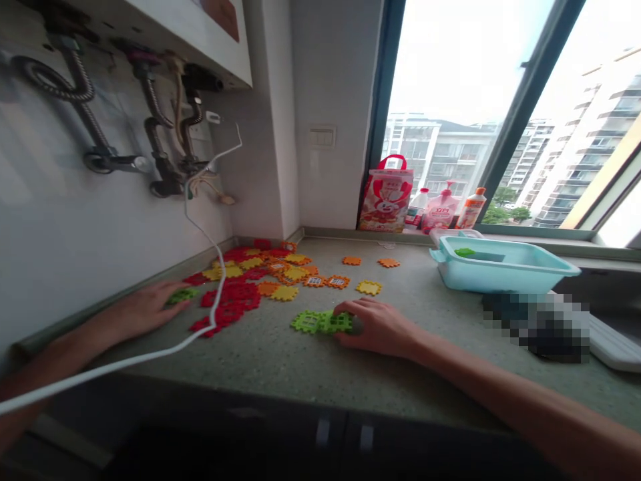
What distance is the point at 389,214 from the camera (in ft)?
2.323

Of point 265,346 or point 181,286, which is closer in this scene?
point 265,346

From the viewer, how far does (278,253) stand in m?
0.645

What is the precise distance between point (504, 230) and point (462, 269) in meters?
0.605

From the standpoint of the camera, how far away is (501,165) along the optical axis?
0.650m

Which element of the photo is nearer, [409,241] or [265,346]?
[265,346]

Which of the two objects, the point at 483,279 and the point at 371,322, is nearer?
the point at 371,322

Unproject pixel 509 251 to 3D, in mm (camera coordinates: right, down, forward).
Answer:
(509, 40, 509)

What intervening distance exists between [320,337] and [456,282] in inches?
13.71

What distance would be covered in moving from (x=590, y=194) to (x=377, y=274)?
3.394ft

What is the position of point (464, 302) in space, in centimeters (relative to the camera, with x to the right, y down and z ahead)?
(31.2, 17.7, 42.2)

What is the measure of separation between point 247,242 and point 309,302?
384 mm

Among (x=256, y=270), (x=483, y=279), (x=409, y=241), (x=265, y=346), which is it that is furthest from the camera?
(x=409, y=241)

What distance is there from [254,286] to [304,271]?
130 millimetres

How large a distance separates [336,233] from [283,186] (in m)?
0.315

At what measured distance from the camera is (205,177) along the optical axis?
0.526 metres

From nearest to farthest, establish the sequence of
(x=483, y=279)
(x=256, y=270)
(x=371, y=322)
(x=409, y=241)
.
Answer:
(x=371, y=322)
(x=483, y=279)
(x=256, y=270)
(x=409, y=241)

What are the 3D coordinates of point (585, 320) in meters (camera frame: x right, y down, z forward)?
(0.431, 0.172, 0.297)

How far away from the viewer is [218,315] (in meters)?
0.407

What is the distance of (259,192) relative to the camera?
2.045 ft

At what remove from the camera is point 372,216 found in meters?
0.731

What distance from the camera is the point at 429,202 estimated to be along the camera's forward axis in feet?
2.455

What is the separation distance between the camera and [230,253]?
26.05 inches
